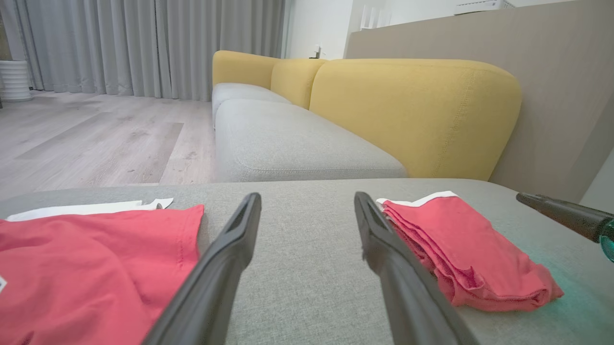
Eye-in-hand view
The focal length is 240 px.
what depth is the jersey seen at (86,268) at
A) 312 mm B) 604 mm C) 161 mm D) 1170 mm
C
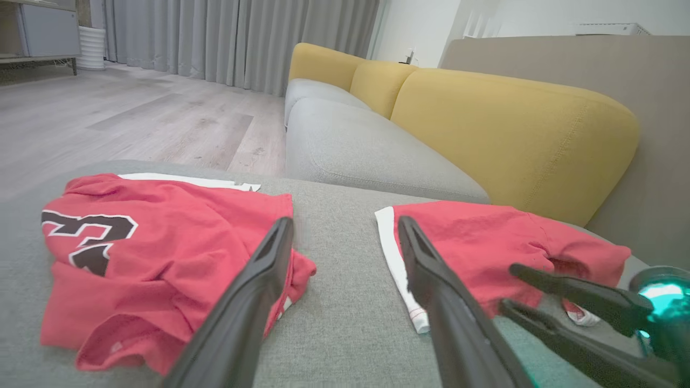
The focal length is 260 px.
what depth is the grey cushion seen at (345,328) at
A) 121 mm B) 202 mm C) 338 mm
B
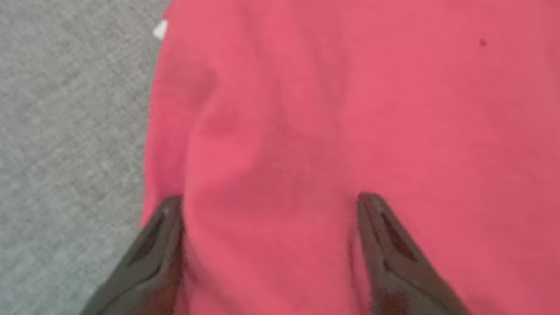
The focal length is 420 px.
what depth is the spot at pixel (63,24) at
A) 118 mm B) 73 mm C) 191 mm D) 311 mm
A
